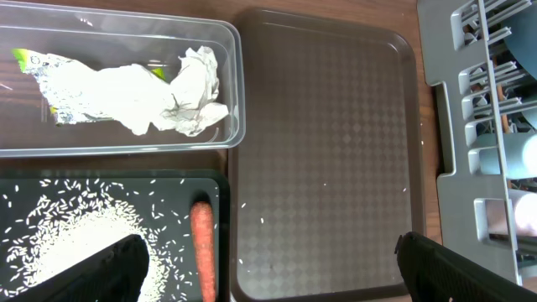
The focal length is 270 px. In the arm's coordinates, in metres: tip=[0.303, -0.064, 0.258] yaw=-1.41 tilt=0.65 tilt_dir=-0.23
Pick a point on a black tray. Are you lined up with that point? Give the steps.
Black tray: at (110, 177)
Spot straight below the gripper: (210, 205)
Error right in the image ~ -0.119 m
Error up in the image ~ 0.034 m
Image right, in the arm's axes = (cos(yaw), sin(yaw)) = (cos(-1.41), sin(-1.41)) = (0.160, -0.987)
Image up, in the arm's axes = (-sin(yaw), cos(yaw)) = (0.987, 0.160)
Move = error right * image right + error up * image up = -0.119 * (0.160, -0.987) + 0.034 * (0.987, 0.160) = (0.015, 0.123) m
Target = tip + move = (0.303, -0.064) + (0.015, 0.123) = (0.318, 0.059) m
Length of the move = sqrt(0.015**2 + 0.123**2) = 0.124 m
Lined up (within 0.02 m)? 0.124 >= 0.02, so no
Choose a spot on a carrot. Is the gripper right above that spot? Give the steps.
Carrot: at (201, 243)
Spot straight below the gripper: (210, 205)
Error right in the image ~ -0.011 m
Error up in the image ~ -0.043 m
Image right, in the arm's axes = (cos(yaw), sin(yaw)) = (cos(-1.41), sin(-1.41)) = (0.160, -0.987)
Image up, in the arm's axes = (-sin(yaw), cos(yaw)) = (0.987, 0.160)
Move = error right * image right + error up * image up = -0.011 * (0.160, -0.987) + (-0.043) * (0.987, 0.160) = (-0.044, 0.004) m
Target = tip + move = (0.303, -0.064) + (-0.044, 0.004) = (0.259, -0.060) m
Length of the move = sqrt((-0.044)**2 + 0.004**2) = 0.044 m
Lined up (within 0.02 m)? 0.044 >= 0.02, so no
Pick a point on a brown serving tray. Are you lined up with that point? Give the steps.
Brown serving tray: at (326, 151)
Spot straight below the gripper: (210, 205)
Error right in the image ~ 0.164 m
Error up in the image ~ 0.077 m
Image right, in the arm's axes = (cos(yaw), sin(yaw)) = (cos(-1.41), sin(-1.41)) = (0.160, -0.987)
Image up, in the arm's axes = (-sin(yaw), cos(yaw)) = (0.987, 0.160)
Move = error right * image right + error up * image up = 0.164 * (0.160, -0.987) + 0.077 * (0.987, 0.160) = (0.102, -0.150) m
Target = tip + move = (0.303, -0.064) + (0.102, -0.150) = (0.405, -0.214) m
Length of the move = sqrt(0.102**2 + (-0.150)**2) = 0.181 m
Lined up (within 0.02 m)? 0.181 >= 0.02, so no
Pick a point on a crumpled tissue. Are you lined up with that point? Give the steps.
Crumpled tissue: at (159, 96)
Spot straight below the gripper: (210, 205)
Error right in the image ~ -0.066 m
Error up in the image ~ 0.129 m
Image right, in the arm's axes = (cos(yaw), sin(yaw)) = (cos(-1.41), sin(-1.41)) = (0.160, -0.987)
Image up, in the arm's axes = (-sin(yaw), cos(yaw)) = (0.987, 0.160)
Move = error right * image right + error up * image up = -0.066 * (0.160, -0.987) + 0.129 * (0.987, 0.160) = (0.117, 0.086) m
Target = tip + move = (0.303, -0.064) + (0.117, 0.086) = (0.420, 0.022) m
Length of the move = sqrt(0.117**2 + 0.086**2) = 0.145 m
Lined up (within 0.02 m)? 0.145 >= 0.02, so no
